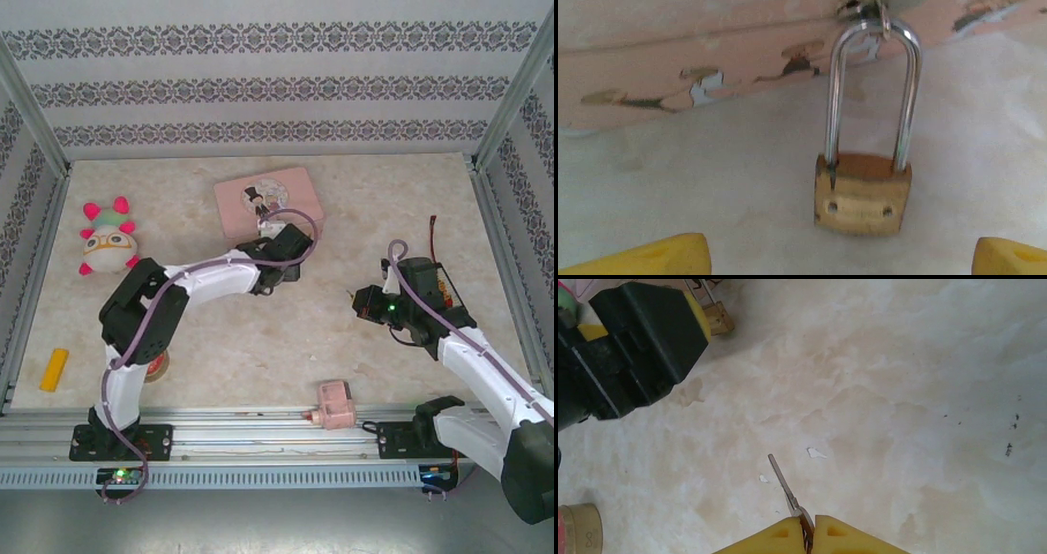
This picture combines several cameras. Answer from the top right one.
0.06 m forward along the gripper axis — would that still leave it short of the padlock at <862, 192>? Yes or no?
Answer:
No.
